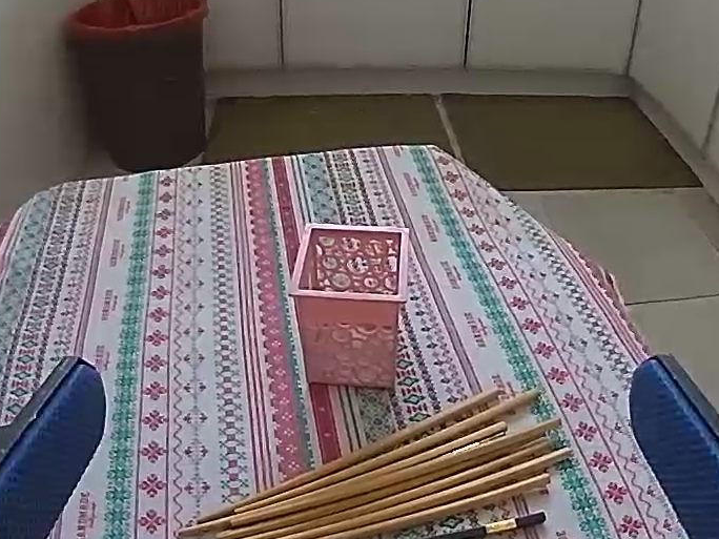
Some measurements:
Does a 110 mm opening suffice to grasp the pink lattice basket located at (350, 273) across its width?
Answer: Yes
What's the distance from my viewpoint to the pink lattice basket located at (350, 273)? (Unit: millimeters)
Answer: 493 mm
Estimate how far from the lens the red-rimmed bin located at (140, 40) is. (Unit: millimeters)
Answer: 1039 mm
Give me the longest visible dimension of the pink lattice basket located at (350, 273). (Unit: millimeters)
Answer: 118 mm
